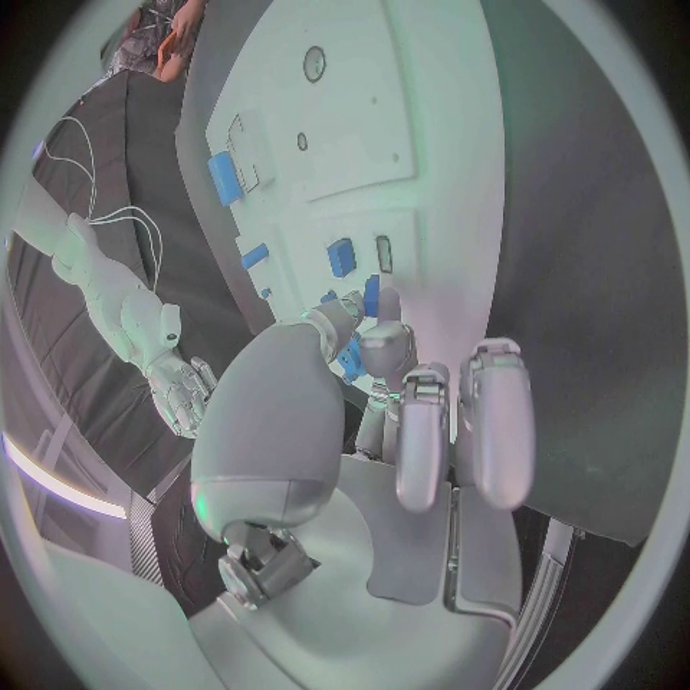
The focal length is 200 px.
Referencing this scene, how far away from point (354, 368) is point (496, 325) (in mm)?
153

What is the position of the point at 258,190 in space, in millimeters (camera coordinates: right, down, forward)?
(-117, -163, 206)

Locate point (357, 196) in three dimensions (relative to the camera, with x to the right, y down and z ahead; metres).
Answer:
(0.007, -0.092, 0.130)

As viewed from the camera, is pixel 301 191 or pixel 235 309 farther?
pixel 235 309

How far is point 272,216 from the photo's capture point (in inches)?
8.40

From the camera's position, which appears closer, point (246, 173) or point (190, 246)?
point (246, 173)

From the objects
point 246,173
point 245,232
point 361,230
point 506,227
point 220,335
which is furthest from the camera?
point 220,335

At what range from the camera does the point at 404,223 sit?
0.11 meters

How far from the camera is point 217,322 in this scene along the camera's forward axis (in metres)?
1.09

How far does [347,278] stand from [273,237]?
0.12 meters

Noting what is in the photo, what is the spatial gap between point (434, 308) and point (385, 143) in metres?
0.10

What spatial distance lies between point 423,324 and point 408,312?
0.57 inches

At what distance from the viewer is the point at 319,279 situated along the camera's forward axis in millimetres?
221

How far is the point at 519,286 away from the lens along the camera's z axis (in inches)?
3.59

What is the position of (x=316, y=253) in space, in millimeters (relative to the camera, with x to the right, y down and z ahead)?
(-33, -79, 194)

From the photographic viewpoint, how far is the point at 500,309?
0.351 feet

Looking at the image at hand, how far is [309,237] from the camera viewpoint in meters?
0.19

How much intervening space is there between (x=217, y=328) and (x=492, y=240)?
1.38 m

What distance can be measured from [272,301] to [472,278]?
0.31 meters

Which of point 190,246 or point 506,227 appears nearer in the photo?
point 506,227

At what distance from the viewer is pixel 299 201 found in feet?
0.56

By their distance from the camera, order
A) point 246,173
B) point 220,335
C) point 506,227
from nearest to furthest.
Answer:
point 506,227, point 246,173, point 220,335

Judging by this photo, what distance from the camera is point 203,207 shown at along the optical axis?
40.9cm
